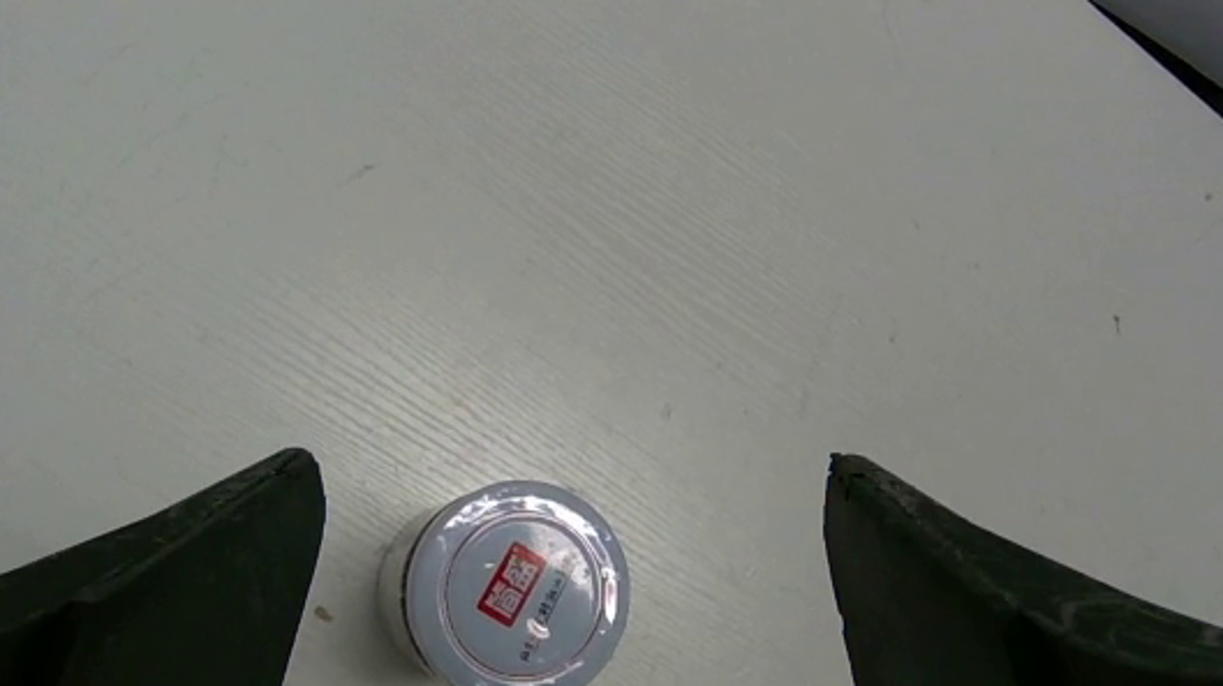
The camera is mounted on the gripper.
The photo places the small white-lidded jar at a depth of 24.3 cm.
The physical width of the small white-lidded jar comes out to 6.1 cm.
